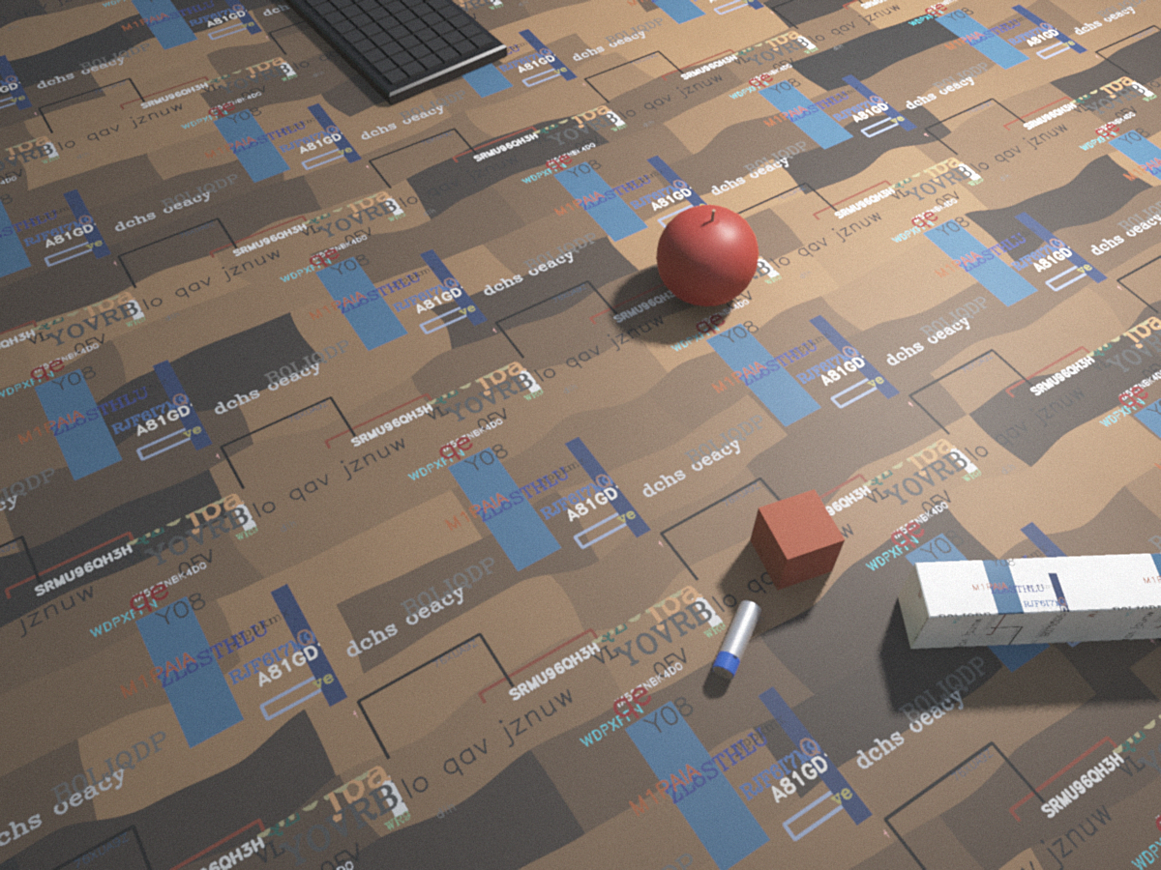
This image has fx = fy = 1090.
[request] How far do you reckon the block seen at x=796, y=539 is from the battery seen at x=736, y=640? I need it in cm. Roughly is fine.
[reply] Roughly 7 centimetres
[request] Which is further off, the block seen at x=796, y=539 or the spot at x=539, y=181?
[reply] The spot at x=539, y=181
[request] So how far is the spot at x=539, y=181 from the spot at x=1086, y=219? I need it in cm. Roughly is fine.
[reply] Roughly 47 centimetres
[request] Report the depth value at the battery seen at x=736, y=640. I need it in cm. Roughly is fine.
[reply] Roughly 67 centimetres
[request] Which is the closer of the two, the spot at x=91, y=446 or the spot at x=894, y=30?
[reply] The spot at x=91, y=446
[request] How far does the camera sit from the spot at x=580, y=200? I need it in cm. Roughly is fine.
[reply] Roughly 93 centimetres
[request] Not the pixel distance, the real one: how far is the spot at x=91, y=446 from the spot at x=313, y=21? I need it in cm. Roughly is fine.
[reply] Roughly 51 centimetres
[request] Checking: how far is the spot at x=1086, y=219 from my camera right now? I need it in cm. Roughly is fine.
[reply] Roughly 92 centimetres
